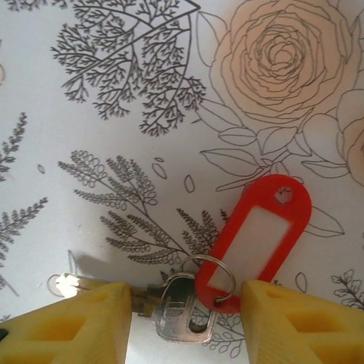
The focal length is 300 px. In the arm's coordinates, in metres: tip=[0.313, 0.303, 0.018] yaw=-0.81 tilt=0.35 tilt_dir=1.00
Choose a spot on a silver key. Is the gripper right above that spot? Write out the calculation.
Silver key: pixel (182, 309)
Going straight down, the gripper lands at: (187, 288)
Gap right in the picture ≈ -0.002 m
Gap up in the picture ≈ -0.008 m
Picture right, in the arm's axes = (cos(yaw), sin(yaw)) = (cos(-0.81), sin(-0.81)) = (0.689, -0.724)
Picture up, in the arm's axes = (-sin(yaw), cos(yaw)) = (0.724, 0.689)
Move = gap right × picture right + gap up × picture up = -0.002 × (0.689, -0.724) + (-0.008) × (0.724, 0.689) = (-0.007, -0.004) m
Goal = tip + move = (0.313, 0.303) + (-0.007, -0.004) = (0.306, 0.299) m
Length of the move = √((-0.007)² + (-0.004)²) = 0.008 m
Lined up (within 0.02 m)? 0.008 < 0.02, so yes
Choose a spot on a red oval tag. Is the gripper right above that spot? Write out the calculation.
Red oval tag: pixel (260, 227)
Going straight down, the gripper lands at: (187, 288)
Gap right in the picture ≈ 0.023 m
Gap up in the picture ≈ 0.021 m
Picture right, in the arm's axes = (cos(yaw), sin(yaw)) = (cos(-0.81), sin(-0.81)) = (0.689, -0.724)
Picture up, in the arm's axes = (-sin(yaw), cos(yaw)) = (0.724, 0.689)
Move = gap right × picture right + gap up × picture up = 0.023 × (0.689, -0.724) + 0.021 × (0.724, 0.689) = (0.031, -0.002) m
Goal = tip + move = (0.313, 0.303) + (0.031, -0.002) = (0.344, 0.301) m
Length of the move = √(0.031² + (-0.002)²) = 0.031 m
Lined up (within 0.02 m)? 0.031 ≥ 0.02, so no
